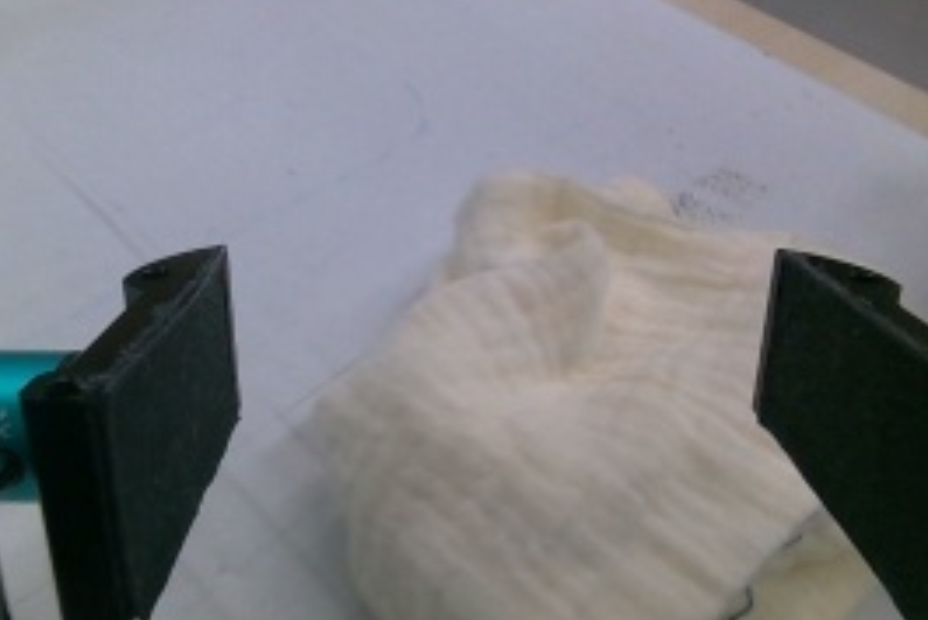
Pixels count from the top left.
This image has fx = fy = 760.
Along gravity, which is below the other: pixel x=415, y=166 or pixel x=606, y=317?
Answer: pixel x=415, y=166
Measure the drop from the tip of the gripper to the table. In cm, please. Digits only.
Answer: 8.4
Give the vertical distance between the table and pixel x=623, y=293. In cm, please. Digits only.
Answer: 3.8
